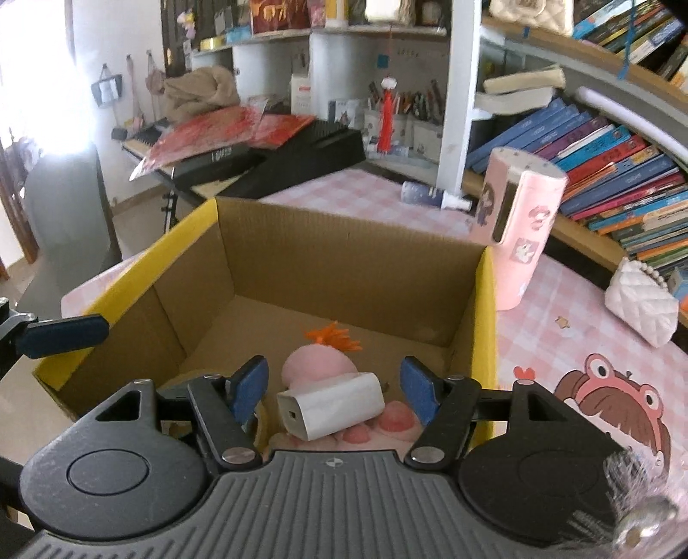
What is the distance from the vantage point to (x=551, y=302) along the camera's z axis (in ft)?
1.104

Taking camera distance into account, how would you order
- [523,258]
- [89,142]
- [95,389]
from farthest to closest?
1. [89,142]
2. [523,258]
3. [95,389]

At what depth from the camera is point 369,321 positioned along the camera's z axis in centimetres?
29.5

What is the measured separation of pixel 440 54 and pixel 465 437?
0.861 m

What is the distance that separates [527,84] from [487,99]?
0.075 m

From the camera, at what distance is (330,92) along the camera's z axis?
72.4cm

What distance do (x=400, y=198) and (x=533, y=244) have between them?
0.946ft

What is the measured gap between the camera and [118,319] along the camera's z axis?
7.35 inches

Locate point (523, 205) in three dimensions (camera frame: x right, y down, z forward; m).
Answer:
(0.171, -0.071, 0.244)

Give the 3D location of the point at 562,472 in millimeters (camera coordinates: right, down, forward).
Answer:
(45, 37, 42)

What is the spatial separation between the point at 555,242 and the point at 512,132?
200mm

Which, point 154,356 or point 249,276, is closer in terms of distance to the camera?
point 154,356

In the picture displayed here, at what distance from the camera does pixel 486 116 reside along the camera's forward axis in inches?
17.92

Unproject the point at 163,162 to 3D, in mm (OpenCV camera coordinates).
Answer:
(-406, -294, 654)

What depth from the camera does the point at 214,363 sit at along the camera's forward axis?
0.909ft

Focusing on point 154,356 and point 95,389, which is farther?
point 154,356

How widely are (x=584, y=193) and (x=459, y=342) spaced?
39.6 cm

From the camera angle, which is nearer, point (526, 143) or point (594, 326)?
point (594, 326)

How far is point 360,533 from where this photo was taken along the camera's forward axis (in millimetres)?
36

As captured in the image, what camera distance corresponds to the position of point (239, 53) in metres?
0.825

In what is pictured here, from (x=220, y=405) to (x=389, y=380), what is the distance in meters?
0.211

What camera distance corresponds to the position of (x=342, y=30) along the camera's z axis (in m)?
0.544

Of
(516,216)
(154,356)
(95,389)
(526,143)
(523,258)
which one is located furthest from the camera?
(526,143)
